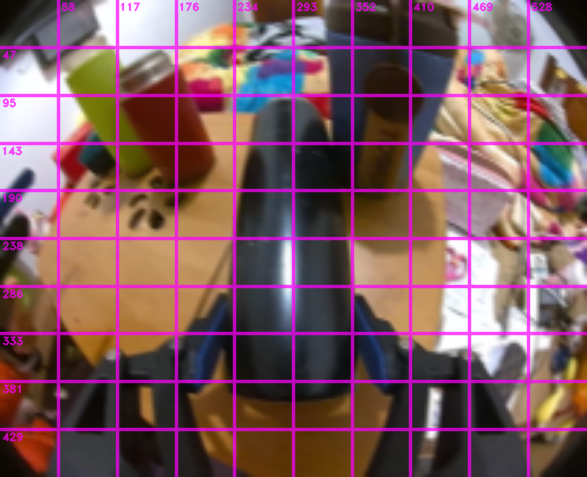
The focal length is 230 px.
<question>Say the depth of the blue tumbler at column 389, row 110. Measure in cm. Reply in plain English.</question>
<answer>The blue tumbler at column 389, row 110 lies at roughly 9.7 cm from the camera.</answer>
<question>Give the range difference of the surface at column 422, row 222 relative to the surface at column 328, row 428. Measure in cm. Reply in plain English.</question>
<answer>In this image, the surface at column 422, row 222 is behind the surface at column 328, row 428 by roughly 5.8 cm.</answer>
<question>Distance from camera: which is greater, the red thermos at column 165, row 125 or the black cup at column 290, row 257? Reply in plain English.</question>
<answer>Between the red thermos at column 165, row 125 and the black cup at column 290, row 257, the object deeper in the scene is the red thermos.</answer>
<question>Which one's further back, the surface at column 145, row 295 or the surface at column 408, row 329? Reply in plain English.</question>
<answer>Between the surface at column 408, row 329 and the surface at column 145, row 295, the one that lies farther from the camera is the surface at column 145, row 295.</answer>
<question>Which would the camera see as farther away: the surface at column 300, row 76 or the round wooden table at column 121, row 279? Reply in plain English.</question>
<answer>From the camera's viewpoint, the farther of the surface at column 300, row 76 and the round wooden table at column 121, row 279 is the surface at column 300, row 76.</answer>
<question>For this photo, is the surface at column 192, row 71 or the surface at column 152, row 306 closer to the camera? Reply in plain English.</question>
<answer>From the camera's viewpoint, the closer of the surface at column 192, row 71 and the surface at column 152, row 306 is the surface at column 152, row 306.</answer>
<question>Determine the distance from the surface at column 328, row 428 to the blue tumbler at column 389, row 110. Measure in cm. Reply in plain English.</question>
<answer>As the crow flies, the surface at column 328, row 428 to the blue tumbler at column 389, row 110 is 18.7 cm.</answer>
